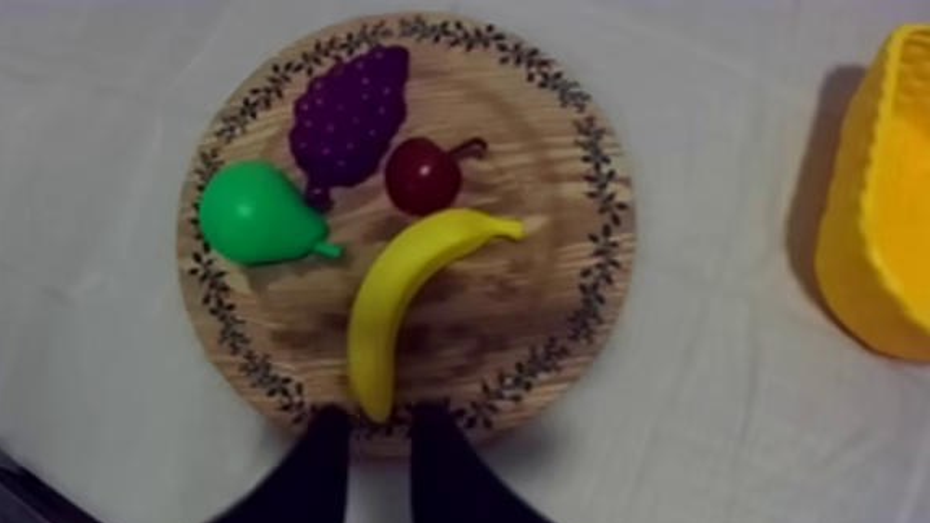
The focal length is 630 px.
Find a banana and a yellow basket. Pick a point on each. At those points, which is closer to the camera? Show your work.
Banana: pixel (444, 237), depth ≈ 37.0 cm
Yellow basket: pixel (867, 172), depth ≈ 27.4 cm
Comparison: 27.4 < 37.0
Answer: yellow basket
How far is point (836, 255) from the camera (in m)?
0.32
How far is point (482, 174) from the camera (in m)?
0.40
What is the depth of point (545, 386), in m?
0.37
